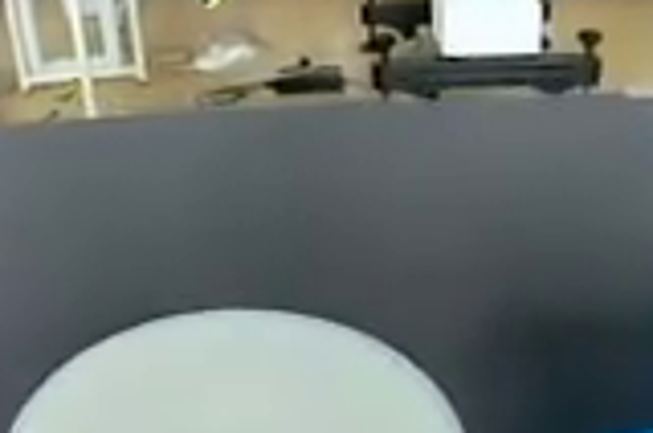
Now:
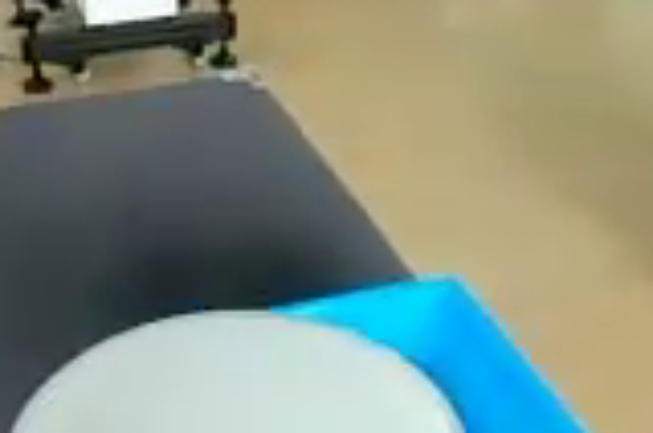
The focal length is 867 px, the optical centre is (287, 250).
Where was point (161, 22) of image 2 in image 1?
[522, 59]
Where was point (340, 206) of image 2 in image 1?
out of view
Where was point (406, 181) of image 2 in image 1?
out of view
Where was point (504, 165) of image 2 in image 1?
out of view
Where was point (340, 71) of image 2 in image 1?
out of view
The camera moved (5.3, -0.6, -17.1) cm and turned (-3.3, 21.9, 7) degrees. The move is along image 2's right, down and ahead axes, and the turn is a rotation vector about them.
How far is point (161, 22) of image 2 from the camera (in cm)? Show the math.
Same point in image 1: (522, 59)
Lens distortion: too large to triangulate
Depth by eye ≈ 259.7 cm
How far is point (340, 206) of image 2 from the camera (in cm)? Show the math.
Same point in image 1: out of view, so can't triangulate
Depth by eye ≈ 68.7 cm
